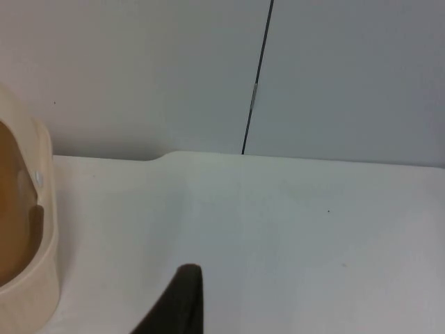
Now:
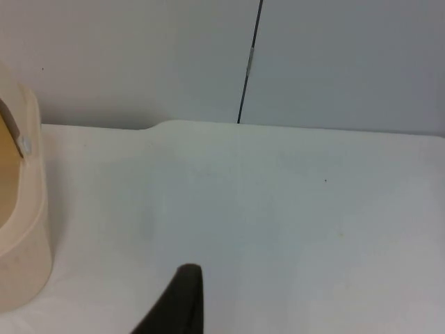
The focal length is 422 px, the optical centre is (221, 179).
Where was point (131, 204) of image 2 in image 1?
[138, 234]
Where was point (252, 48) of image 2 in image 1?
[256, 83]
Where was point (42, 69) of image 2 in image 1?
[54, 103]
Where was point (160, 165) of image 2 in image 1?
[167, 196]
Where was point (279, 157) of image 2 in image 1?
[283, 187]
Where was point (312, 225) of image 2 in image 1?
[316, 256]
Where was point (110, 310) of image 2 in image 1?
out of view
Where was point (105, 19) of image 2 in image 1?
[115, 57]
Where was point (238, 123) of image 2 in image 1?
[243, 154]
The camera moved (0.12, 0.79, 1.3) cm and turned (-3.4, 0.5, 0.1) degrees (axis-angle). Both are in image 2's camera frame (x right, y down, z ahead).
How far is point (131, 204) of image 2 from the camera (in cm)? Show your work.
Same point in image 1: (138, 234)
Lens distortion: small
Without the rotation = (138, 234) rotated by (3.4, -0.5, -0.1) degrees = (135, 209)
Parallax in y = 209 - 204 = 5 px, too small to triangulate
Depth ≈ 56.6 cm
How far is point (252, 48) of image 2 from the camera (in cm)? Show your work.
Same point in image 1: (256, 83)
Lens distortion: small
Without the rotation = (256, 83) rotated by (3.4, -0.5, -0.1) degrees = (253, 56)
Parallax in y = 56 - 48 = 8 px, too small to triangulate
Depth ≈ 58.1 cm
